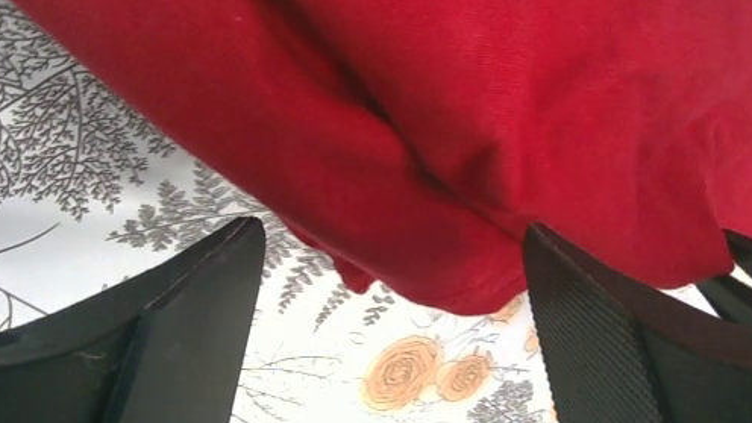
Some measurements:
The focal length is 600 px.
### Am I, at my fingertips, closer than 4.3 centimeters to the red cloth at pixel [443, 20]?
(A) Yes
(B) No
(B) No

